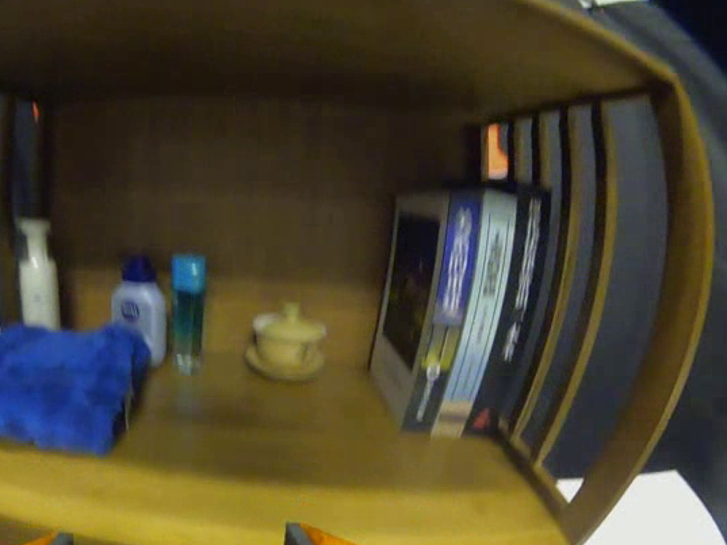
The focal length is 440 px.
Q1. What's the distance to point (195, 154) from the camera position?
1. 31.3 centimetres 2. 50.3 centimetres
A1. 2

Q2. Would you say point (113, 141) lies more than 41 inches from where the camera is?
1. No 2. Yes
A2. 1

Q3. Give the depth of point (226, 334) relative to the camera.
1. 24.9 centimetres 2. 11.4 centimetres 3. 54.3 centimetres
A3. 3

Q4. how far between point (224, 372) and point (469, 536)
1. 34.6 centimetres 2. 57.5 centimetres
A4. 1

